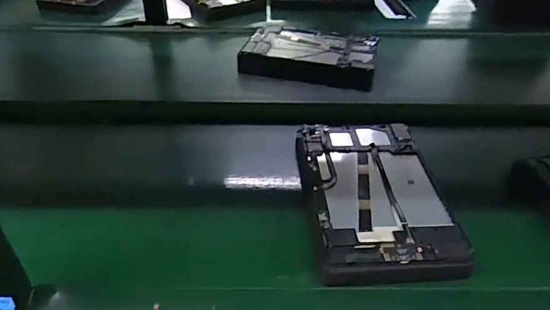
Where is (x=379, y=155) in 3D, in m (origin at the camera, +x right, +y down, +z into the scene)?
(0.134, 0.000, 0.551)

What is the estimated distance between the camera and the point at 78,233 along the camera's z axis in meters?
0.47

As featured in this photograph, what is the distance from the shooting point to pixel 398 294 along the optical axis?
0.43 m

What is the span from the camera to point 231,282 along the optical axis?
1.405ft

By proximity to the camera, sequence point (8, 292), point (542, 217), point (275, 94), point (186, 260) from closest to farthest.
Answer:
point (8, 292)
point (186, 260)
point (542, 217)
point (275, 94)

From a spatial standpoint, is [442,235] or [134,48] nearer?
[442,235]

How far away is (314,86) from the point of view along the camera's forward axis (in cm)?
77.4

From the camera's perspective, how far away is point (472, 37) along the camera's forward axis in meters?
1.01

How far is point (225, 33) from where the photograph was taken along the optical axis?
93.5cm

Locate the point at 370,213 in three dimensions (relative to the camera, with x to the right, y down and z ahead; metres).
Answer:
(0.105, 0.064, 0.473)

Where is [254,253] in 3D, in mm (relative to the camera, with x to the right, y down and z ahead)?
(-22, 106, 462)

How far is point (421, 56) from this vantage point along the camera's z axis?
1.12 m

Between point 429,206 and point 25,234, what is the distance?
43.4 cm

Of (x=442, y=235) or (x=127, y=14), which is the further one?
(x=127, y=14)

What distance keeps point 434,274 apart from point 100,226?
357mm

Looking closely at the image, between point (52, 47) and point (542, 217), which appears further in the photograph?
point (52, 47)

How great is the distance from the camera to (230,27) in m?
0.93

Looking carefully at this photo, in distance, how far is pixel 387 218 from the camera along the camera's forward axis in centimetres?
47.0

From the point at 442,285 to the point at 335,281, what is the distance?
101 mm

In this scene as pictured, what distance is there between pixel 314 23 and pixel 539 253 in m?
0.91

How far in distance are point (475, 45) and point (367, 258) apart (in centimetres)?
78.7

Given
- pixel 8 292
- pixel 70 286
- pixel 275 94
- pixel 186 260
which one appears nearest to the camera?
pixel 8 292

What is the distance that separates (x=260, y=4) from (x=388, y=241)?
674 millimetres
